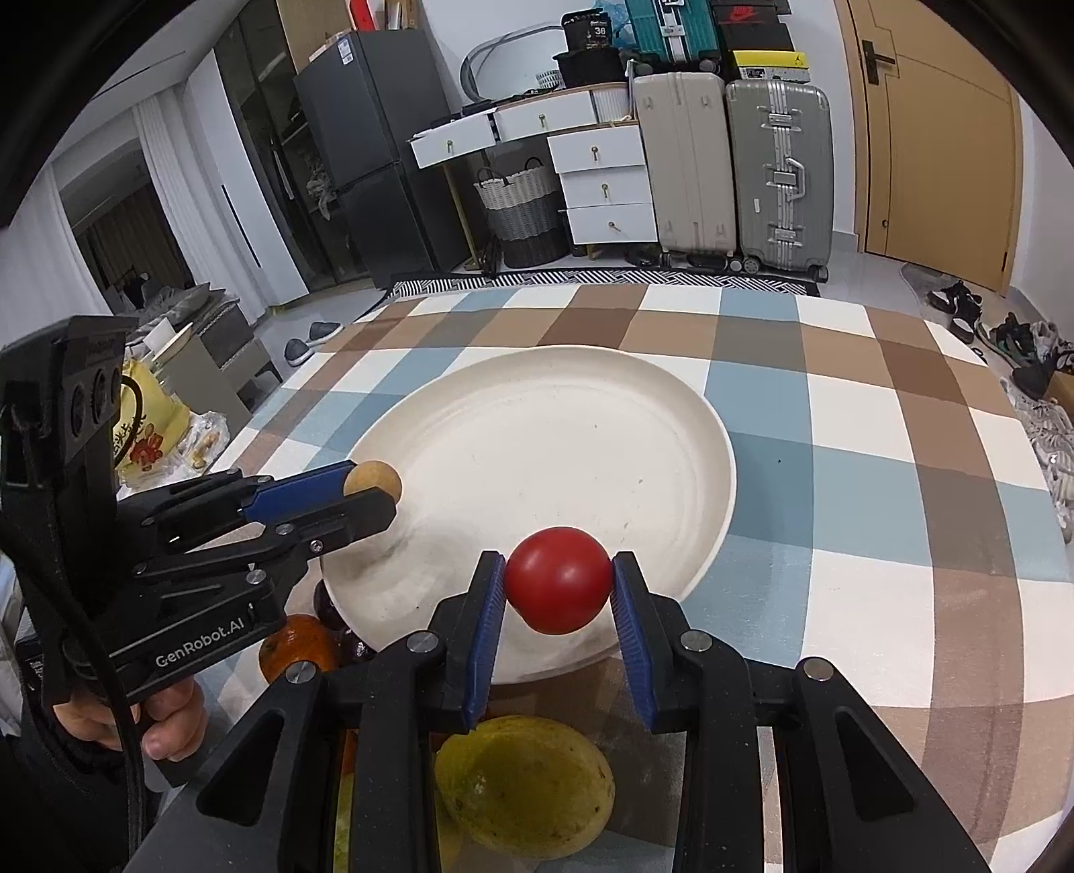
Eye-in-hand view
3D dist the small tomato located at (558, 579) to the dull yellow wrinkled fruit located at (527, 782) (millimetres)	63
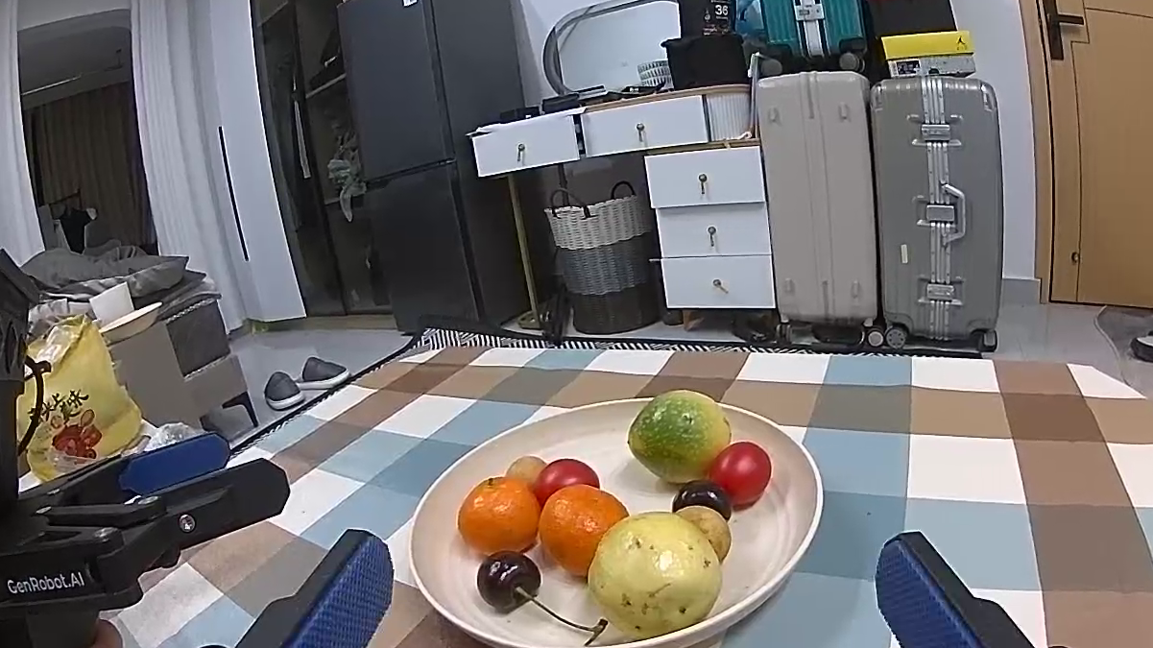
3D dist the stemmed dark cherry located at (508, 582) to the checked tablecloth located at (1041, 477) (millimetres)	313
